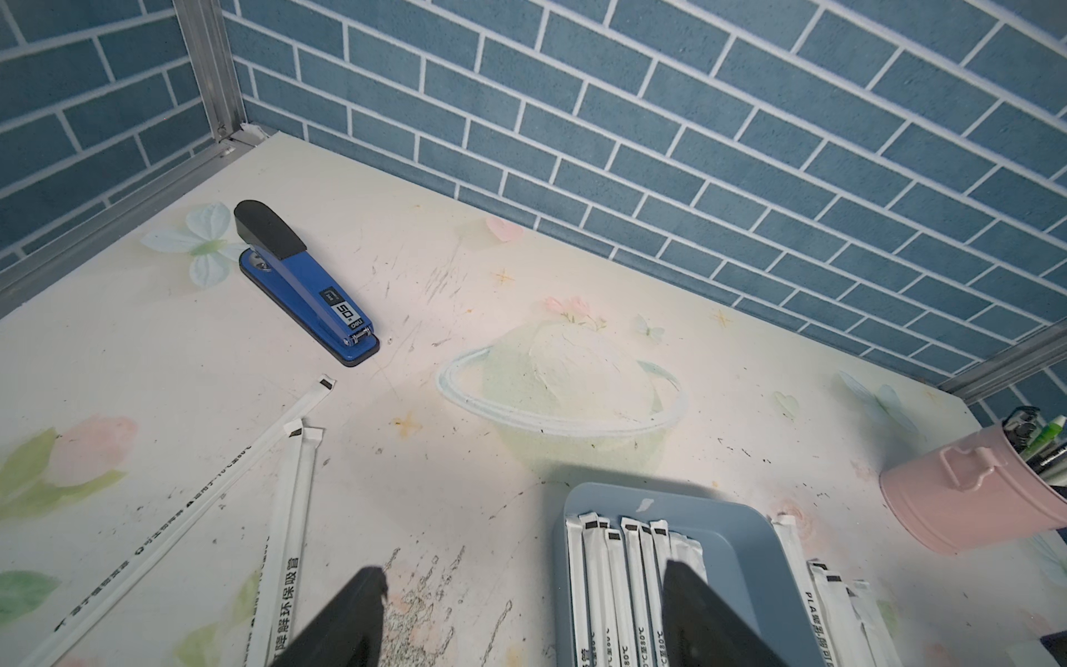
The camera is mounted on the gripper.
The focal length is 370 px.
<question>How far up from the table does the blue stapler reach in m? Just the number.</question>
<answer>0.058</answer>
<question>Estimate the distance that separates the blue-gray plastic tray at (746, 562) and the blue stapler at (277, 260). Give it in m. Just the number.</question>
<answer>0.453</answer>
